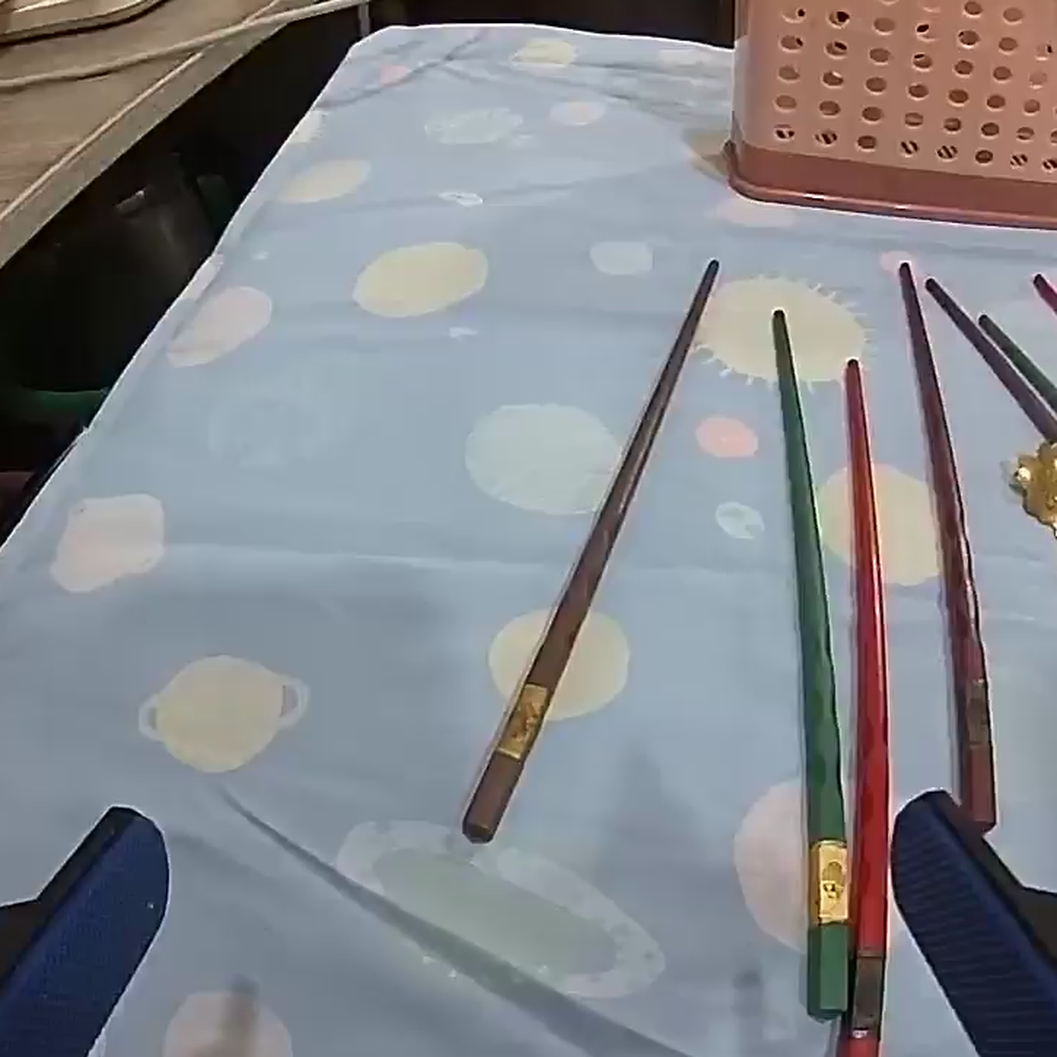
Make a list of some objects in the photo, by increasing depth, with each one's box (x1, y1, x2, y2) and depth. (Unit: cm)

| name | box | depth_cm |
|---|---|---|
| green chopstick | [773, 311, 850, 1019] | 18.1 |
| brown chopstick | [898, 261, 997, 832] | 18.6 |
| brown chopstick | [462, 261, 719, 843] | 21.0 |

